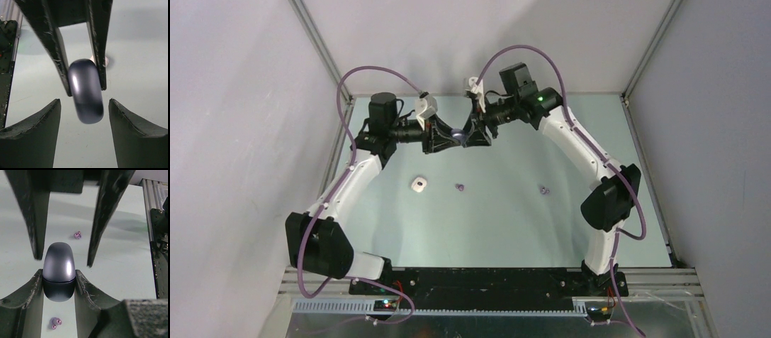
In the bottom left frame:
How far is the surface at x=52, y=323 from where the picture was taken? Measure in centimetres. Digits only. Answer: 37.1
Does the dark case at x=58, y=262 sit beyond the 26cm mark from the camera? (yes/no) Answer: no
Please tell me the depth of the surface at x=161, y=279 as seen from the camera. Measure in centimetres. Digits only. Answer: 49.3
Work out how far the surface at x=22, y=204 is from the camera's viewpoint. Measure in centimetres. Digits only. Answer: 11.6
Estimate how far from the lens the surface at x=9, y=240 is. Measure in centimetres. Digits only. Answer: 47.2
